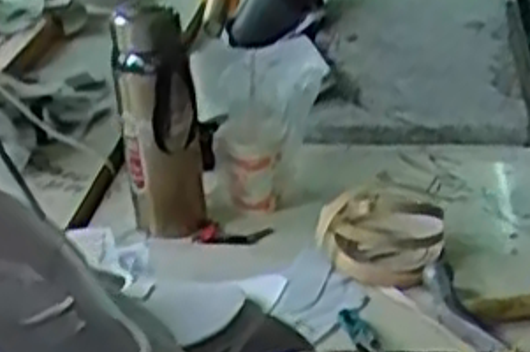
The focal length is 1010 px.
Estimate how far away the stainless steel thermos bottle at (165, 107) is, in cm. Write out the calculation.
Edge pixels: (142, 4), (175, 237)
True size ≈ 24.2 cm
Size in the image = √((175 − 142)² + (237 − 4)²) = 235 px
Depth = focal length × true size / size in the image = 1010 × 24.2 / 235 = 104.0 cm
